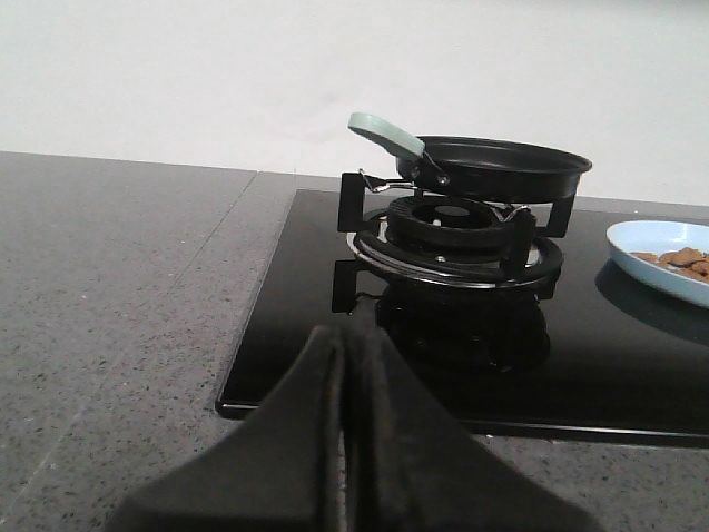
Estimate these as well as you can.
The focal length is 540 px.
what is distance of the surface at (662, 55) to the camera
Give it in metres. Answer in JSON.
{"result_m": 0.674}

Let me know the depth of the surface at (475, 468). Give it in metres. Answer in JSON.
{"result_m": 0.069}

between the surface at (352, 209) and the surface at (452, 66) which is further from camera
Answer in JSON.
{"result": "surface at (452, 66)"}

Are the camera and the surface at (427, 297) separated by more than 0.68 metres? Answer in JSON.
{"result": false}

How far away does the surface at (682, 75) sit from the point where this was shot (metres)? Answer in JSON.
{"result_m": 0.684}

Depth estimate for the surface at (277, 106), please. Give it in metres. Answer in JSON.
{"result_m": 0.692}

